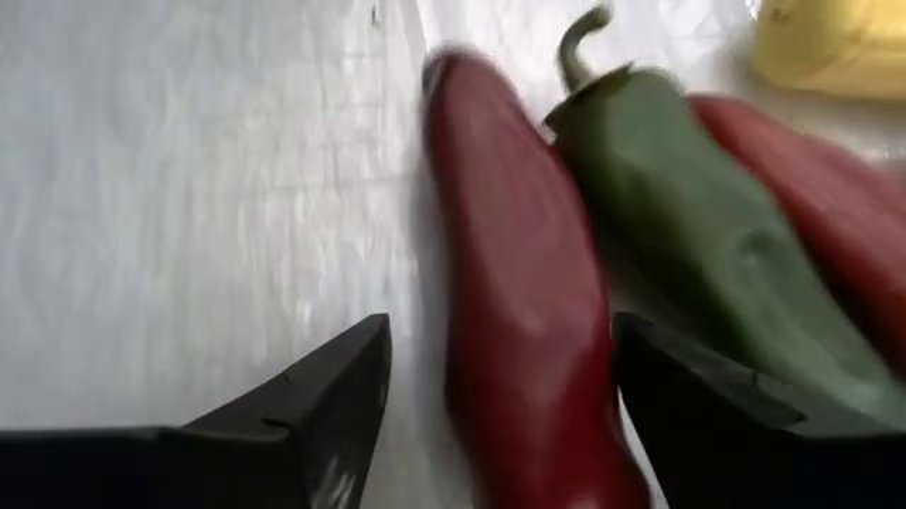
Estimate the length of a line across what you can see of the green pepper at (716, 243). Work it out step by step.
True size ≈ 3.6 cm
Endpoints: (661, 292), (770, 198)
Apparent size = √((770 − 661)² + (292 − 198)²) = 144 px
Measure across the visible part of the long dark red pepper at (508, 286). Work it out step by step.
True size ≈ 3.4 cm
Endpoints: (451, 298), (599, 268)
Apparent size = √((599 − 451)² + (298 − 268)²) = 151 px
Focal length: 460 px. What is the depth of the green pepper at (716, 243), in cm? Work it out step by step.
Depth = focal length × true size ÷ apparent size = 460 × 3.6 ÷ 144 = 11.5 cm
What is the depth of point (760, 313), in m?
0.105
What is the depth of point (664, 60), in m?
0.166
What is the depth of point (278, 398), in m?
0.067
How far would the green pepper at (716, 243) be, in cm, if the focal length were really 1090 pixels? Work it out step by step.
Depth = focal length × true size ÷ apparent size = 1090 × 3.6 ÷ 144 = 27.2 cm
